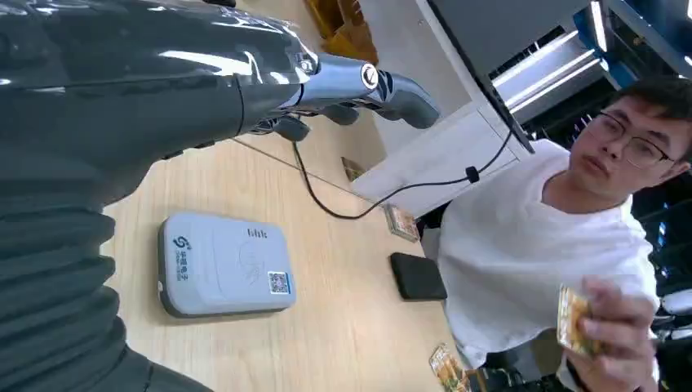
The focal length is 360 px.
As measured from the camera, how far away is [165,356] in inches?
9.49

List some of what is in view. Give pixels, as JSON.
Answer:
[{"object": "sensor", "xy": [222, 265]}, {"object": "card", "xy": [571, 321]}]
